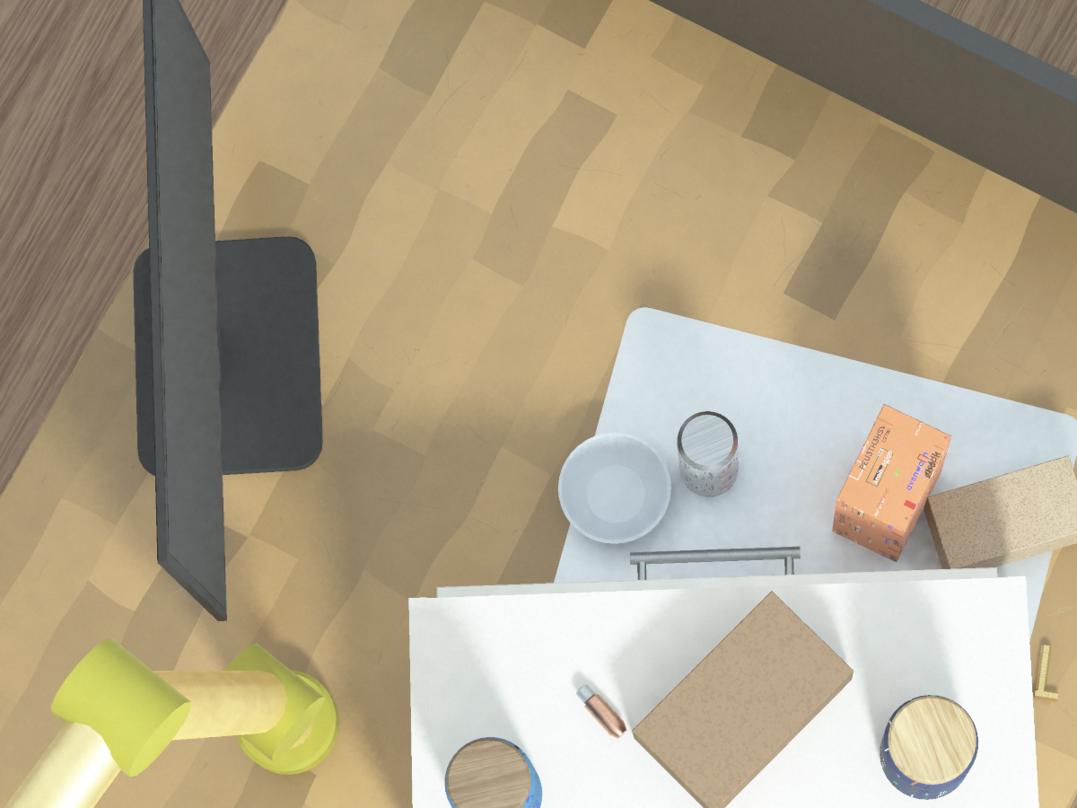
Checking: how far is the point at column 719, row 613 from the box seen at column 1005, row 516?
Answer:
Roughly 0.29m
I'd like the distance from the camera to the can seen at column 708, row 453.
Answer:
Roughly 2.99m
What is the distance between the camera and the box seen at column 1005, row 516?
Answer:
Roughly 3.03m
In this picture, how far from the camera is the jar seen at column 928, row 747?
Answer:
Roughly 2.77m
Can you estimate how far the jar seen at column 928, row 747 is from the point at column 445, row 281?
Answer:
Roughly 0.69m
